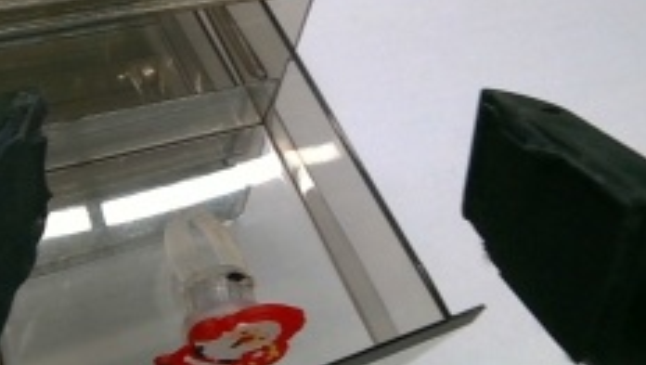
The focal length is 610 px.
Given 20 centimeters, is the surface at 622,87 nearer the camera than that?
Answer: No
What is the depth value of the surface at 552,37? (Unit: cm) Digits only.
Answer: 33.9
Please determine whether the surface at 424,140 is closer to the camera than the surface at 485,196.
Answer: No
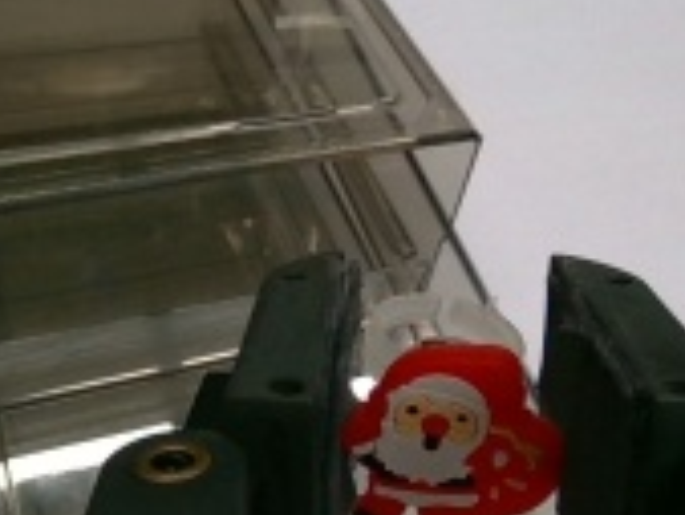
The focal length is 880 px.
Given 80 centimeters, is the surface at 423,22 nearer the camera than that?
Answer: Yes
What is the depth value of the surface at 666,184? (Unit: cm) Digits only.
Answer: 30.9
Please determine whether the surface at 135,168 is closer to the camera than the surface at 666,346.
Answer: No
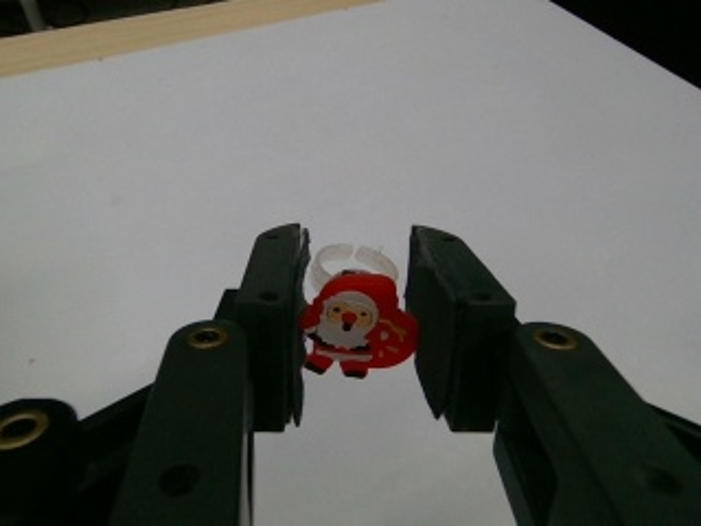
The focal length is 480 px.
Given 30 centimeters, is the surface at 53,209 nearer the camera than that?
Answer: Yes
What is the depth value of the surface at 351,25? (Unit: cm) Digits only.
Answer: 38.8
Please determine whether the surface at 193,40 is closer to the camera than the surface at 375,472.
Answer: No
